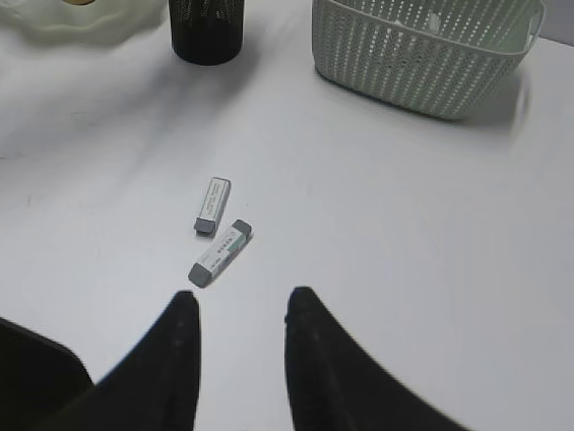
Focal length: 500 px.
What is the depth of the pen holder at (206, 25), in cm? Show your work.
True size: about 7.0 cm
Edges: (172, 32), (242, 32)
Size in the image = 242 - 172 = 70 px
Distance from the camera = focal length * true size / size in the image = 500 * 7.0 / 70 = 50.0 cm
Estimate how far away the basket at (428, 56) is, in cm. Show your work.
True size: about 18.0 cm
Edges: (315, 59), (521, 59)
Size in the image = 521 - 315 = 206 px
Distance from the camera = focal length * true size / size in the image = 500 * 18.0 / 206 = 43.7 cm
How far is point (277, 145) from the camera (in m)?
0.450
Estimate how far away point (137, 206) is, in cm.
40.0
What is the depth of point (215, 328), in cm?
34.5
